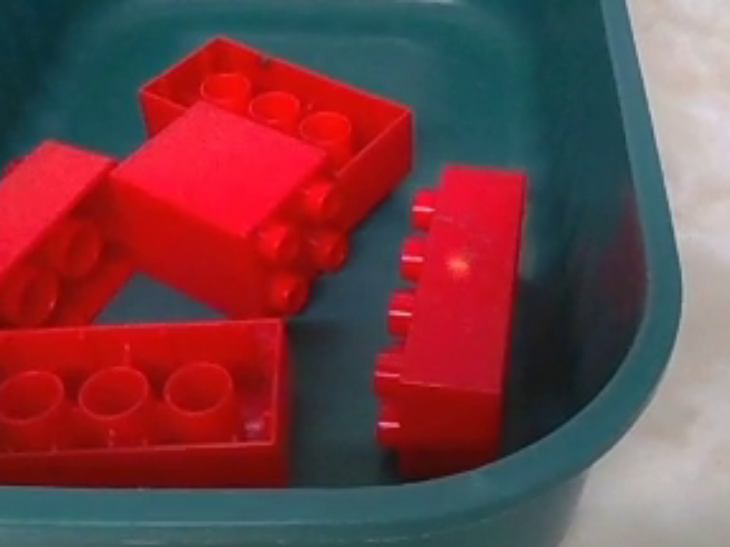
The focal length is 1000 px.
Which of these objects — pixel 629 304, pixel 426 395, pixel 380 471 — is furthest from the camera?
pixel 380 471

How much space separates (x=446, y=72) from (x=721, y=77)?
8.8 centimetres

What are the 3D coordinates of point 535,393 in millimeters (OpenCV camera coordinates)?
(37, 26, 215)

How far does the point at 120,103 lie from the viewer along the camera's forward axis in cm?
30.0

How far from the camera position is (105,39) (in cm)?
31.9

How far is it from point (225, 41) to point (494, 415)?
0.142 m

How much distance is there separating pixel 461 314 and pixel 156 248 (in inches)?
3.12

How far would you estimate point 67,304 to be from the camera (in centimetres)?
23.0

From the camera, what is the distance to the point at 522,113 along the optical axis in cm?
28.7

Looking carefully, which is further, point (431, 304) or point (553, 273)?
point (553, 273)

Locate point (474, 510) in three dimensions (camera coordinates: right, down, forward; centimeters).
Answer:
(1.4, 3.1, 12.9)

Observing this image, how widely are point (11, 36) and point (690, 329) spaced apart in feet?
0.639

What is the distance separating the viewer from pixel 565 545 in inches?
7.68

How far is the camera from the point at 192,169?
0.228 metres

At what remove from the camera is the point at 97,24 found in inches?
12.60

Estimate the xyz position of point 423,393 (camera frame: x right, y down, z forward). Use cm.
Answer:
(1.1, 2.2, 18.5)

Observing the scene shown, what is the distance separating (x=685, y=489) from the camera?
203mm

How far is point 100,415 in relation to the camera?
19.7 cm

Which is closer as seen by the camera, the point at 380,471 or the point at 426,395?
the point at 426,395

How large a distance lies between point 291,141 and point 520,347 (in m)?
0.070

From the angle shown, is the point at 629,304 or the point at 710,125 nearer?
the point at 629,304

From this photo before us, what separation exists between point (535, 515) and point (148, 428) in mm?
79

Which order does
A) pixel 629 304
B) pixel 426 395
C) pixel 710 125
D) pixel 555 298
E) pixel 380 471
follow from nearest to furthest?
pixel 629 304 → pixel 426 395 → pixel 380 471 → pixel 555 298 → pixel 710 125
